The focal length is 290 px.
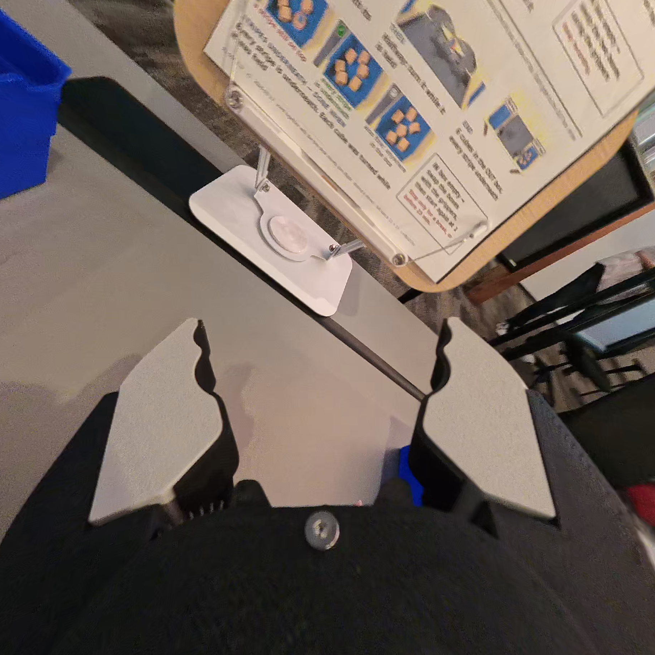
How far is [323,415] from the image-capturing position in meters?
0.318

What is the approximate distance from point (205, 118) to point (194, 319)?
80.78 inches

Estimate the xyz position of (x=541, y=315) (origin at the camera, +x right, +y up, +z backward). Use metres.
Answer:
(2.067, 0.116, -2.807)

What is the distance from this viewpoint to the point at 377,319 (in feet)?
1.536

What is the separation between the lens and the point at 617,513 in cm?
5.6

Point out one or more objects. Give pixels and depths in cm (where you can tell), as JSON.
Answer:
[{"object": "grey table", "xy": [74, 282], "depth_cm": 22.8}, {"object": "blue bin", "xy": [15, 106], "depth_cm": 17.5}, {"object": "clear-framed instruction sheet", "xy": [429, 95]}]

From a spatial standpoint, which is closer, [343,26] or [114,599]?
[114,599]

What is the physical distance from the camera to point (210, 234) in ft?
1.101

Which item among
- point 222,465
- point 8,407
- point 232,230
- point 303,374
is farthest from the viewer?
point 232,230

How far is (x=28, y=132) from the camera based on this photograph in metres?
0.196

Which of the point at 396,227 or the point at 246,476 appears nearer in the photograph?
the point at 246,476

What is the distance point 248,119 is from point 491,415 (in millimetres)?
269

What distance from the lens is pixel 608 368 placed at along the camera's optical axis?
427.1 cm

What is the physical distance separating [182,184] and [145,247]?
4.39 inches

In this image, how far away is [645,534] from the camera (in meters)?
2.992

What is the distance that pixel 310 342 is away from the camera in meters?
0.356

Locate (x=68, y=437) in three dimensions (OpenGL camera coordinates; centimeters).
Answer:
(-16.7, -7.1, -18.6)

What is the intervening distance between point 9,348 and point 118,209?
0.514 feet
